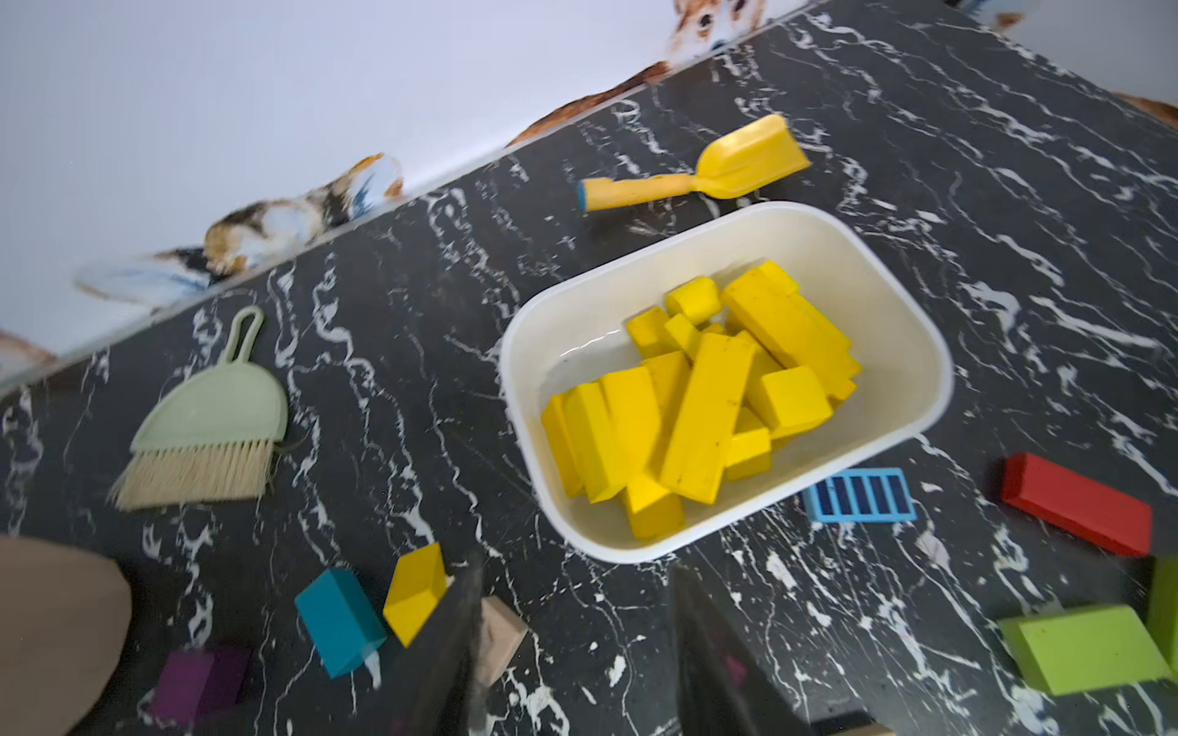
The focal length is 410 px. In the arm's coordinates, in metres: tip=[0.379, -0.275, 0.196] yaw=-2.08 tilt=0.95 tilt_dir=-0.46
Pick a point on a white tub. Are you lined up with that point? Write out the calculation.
White tub: at (510, 382)
Spot straight below the gripper: (597, 589)
Gap right in the image ≈ -0.049 m
Gap up in the image ≈ 0.103 m
Image right, in the arm's axes = (cos(yaw), sin(yaw)) = (cos(-2.08), sin(-2.08)) = (-0.487, -0.873)
Image up, in the arm's axes = (-sin(yaw), cos(yaw)) = (0.873, -0.487)
Move = gap right · image right + gap up · image up = -0.049 · (-0.487, -0.873) + 0.103 · (0.873, -0.487) = (0.114, -0.007) m
Goal = tip + move = (0.379, -0.275) + (0.114, -0.007) = (0.493, -0.282) m
Length of the move = √(0.114² + (-0.007)²) = 0.114 m
Lined up (within 0.02 m)? 0.114 ≥ 0.02, so no
